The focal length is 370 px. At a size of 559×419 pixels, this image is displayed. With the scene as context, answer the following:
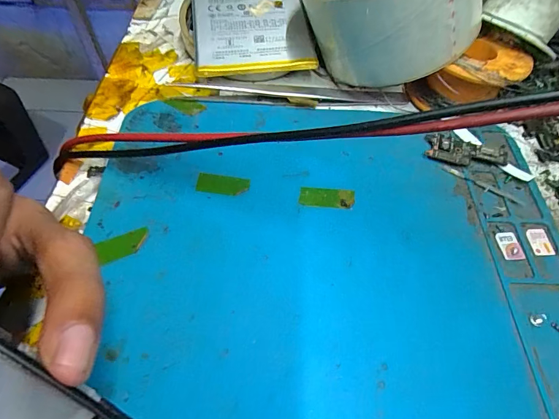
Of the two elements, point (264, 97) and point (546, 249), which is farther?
point (264, 97)

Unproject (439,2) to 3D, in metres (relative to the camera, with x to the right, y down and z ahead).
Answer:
(0.066, -0.085, 0.149)

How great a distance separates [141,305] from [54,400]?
56 millimetres

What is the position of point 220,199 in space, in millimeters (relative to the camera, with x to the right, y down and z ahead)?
(-25, -5, 161)

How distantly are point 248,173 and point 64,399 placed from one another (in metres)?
0.110

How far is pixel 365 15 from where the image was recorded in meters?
0.153

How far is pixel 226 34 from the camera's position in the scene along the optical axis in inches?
7.80

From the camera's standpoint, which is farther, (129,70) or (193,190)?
(129,70)

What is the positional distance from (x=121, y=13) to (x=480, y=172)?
1.495 metres

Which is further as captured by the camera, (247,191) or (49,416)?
(247,191)

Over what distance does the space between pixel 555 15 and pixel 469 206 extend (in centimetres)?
10.6

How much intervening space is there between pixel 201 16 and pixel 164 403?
0.190 m

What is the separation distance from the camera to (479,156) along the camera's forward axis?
179 mm

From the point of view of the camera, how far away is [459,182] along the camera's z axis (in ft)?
0.569

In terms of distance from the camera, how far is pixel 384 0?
0.475 ft

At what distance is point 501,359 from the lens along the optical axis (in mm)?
133

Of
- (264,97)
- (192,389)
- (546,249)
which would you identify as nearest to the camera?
(192,389)

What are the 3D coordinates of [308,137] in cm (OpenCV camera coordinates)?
(1.0, -2.6, 13.1)

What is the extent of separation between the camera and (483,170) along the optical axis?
17.8cm

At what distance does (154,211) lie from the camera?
15.6 cm

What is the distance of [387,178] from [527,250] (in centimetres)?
6.4

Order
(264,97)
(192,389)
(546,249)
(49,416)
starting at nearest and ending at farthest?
1. (49,416)
2. (192,389)
3. (546,249)
4. (264,97)

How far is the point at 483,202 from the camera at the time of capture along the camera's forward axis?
6.60 inches
